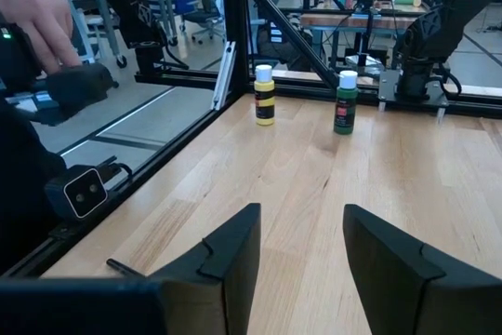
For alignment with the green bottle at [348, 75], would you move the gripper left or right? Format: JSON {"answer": "right"}
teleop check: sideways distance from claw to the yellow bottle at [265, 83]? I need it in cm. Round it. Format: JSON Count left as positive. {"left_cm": 3}
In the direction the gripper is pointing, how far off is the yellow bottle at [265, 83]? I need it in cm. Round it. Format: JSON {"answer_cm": 42}
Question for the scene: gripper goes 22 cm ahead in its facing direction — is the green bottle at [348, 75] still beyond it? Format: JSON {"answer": true}
